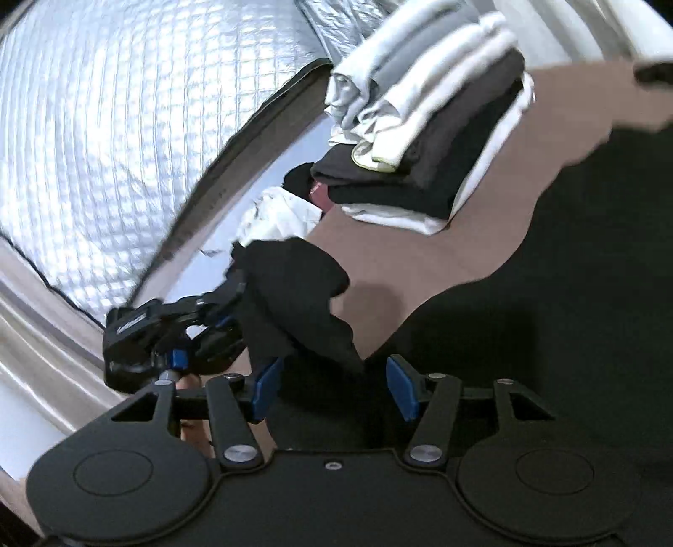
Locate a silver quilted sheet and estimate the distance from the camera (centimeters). 105,139, 74.1 centimetres
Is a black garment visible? Yep
